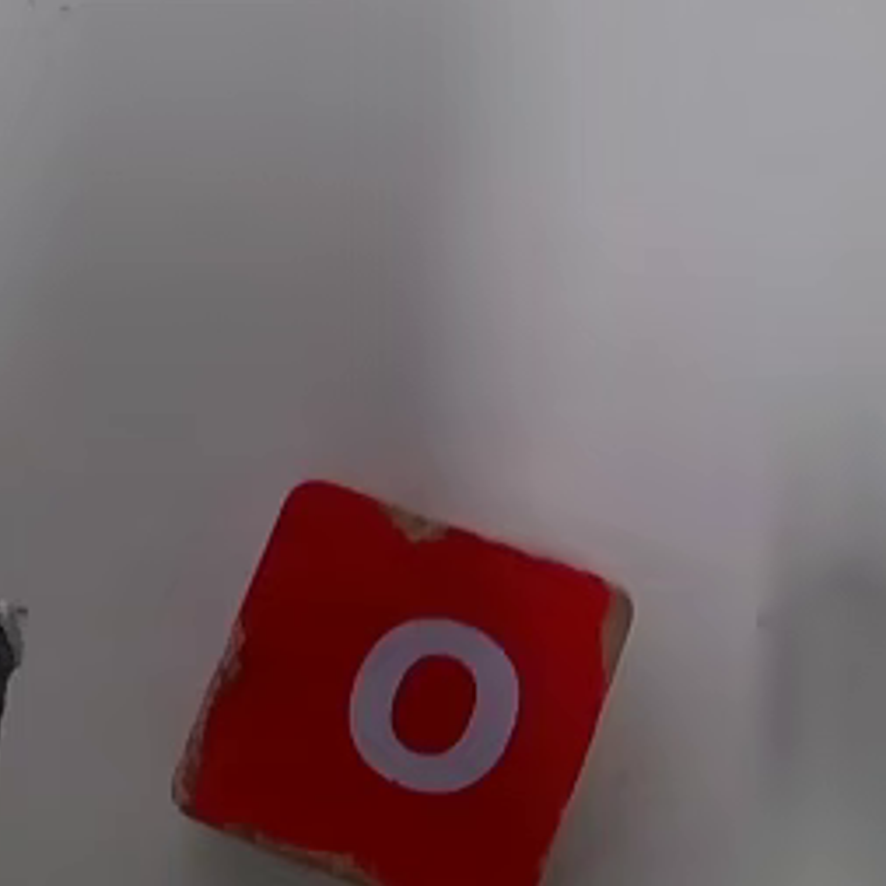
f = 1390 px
(1) Give me the width of the red block, please.
A. 30 millimetres
B. 43 millimetres
C. 62 millimetres
Solution: A.
(2) From this vantage point, how far off is the red block?
A. 319 millimetres
B. 113 millimetres
C. 160 millimetres
D. 226 millimetres
Solution: B.
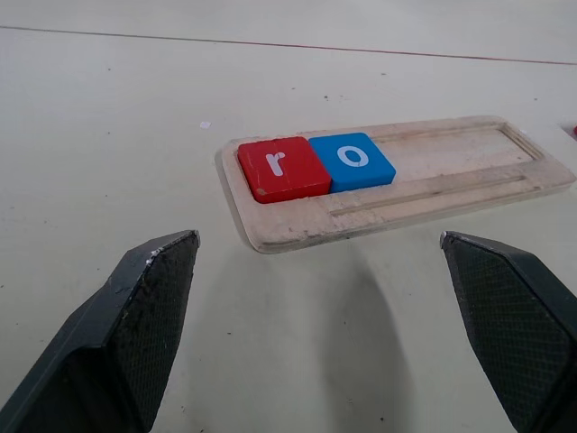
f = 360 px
(3) From this vantage point, how far off is the wooden tray?
A. 174 millimetres
B. 326 millimetres
Solution: A.
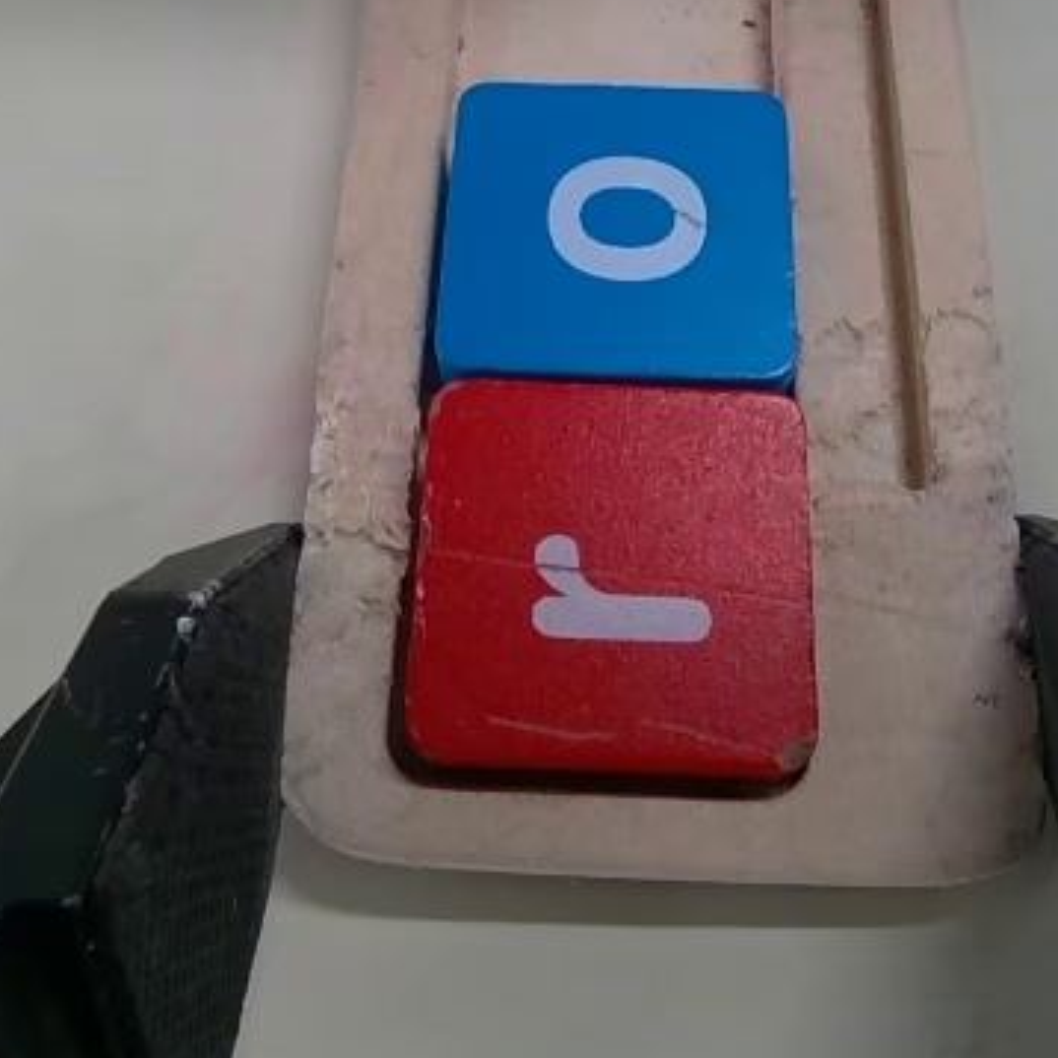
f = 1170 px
(4) From this vantage point, how far off is the blue block near column 616, row 234?
A. 105 millimetres
B. 67 millimetres
Solution: A.
